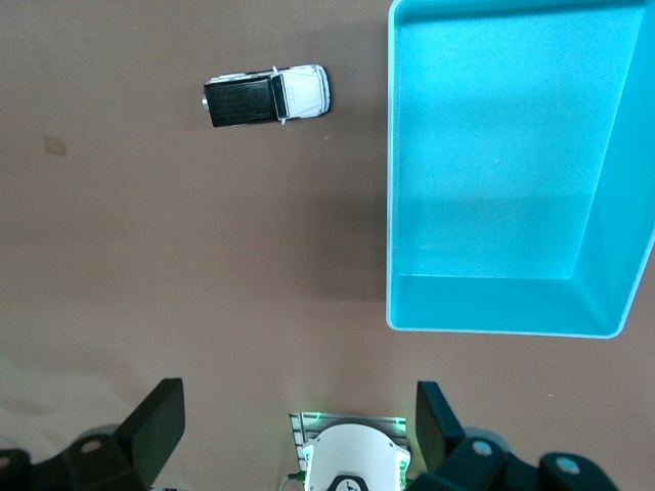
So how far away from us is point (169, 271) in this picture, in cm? 57cm, roughly.
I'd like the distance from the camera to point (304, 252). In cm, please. Approximately 53cm.
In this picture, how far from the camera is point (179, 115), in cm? It's about 47cm away.
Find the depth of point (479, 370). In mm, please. Approximately 579mm.
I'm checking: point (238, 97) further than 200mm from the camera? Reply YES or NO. YES
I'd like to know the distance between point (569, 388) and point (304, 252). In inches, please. It's about 17in.
